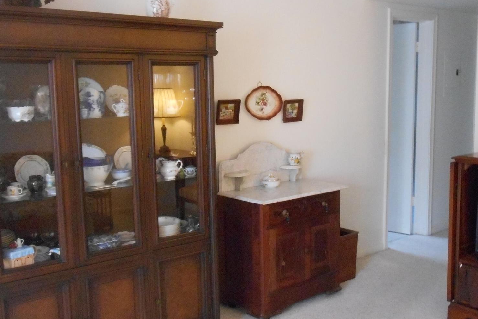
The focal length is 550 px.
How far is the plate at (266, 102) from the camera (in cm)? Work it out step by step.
Opposite edges: (276, 90), (251, 115)
Actual size ≈ 24.2 cm
Size in pixels = √((276 − 251)² + (115 − 90)²) = 35 px
Distance = focal length × actual size / size in pixels = 550 × 24.2 / 35 = 380.3 cm
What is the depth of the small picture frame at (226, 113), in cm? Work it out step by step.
Opposite edges: (228, 99), (228, 124)
Actual size ≈ 16.3 cm
Size in pixels = 124 − 99 = 25 px
Distance = focal length × actual size / size in pixels = 550 × 16.3 / 25 = 358.6 cm
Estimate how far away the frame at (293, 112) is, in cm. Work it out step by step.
Opposite edges: (292, 99), (292, 122)
Actual size ≈ 16.5 cm
Size in pixels = 122 − 99 = 23 px
Distance = focal length × actual size / size in pixels = 550 × 16.5 / 23 = 394.6 cm
